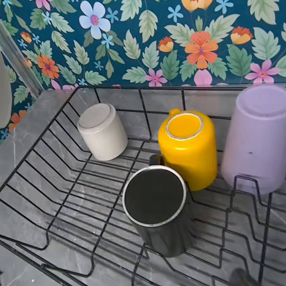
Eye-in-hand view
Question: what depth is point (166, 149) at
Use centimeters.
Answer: approx. 33 cm

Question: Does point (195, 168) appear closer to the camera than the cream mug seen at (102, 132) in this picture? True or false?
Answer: true

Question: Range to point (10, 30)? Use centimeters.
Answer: approx. 69 cm

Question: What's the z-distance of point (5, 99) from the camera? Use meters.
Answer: approx. 0.20 m

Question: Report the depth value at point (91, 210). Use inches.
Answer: approx. 17 in

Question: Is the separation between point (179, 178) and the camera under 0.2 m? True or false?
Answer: false

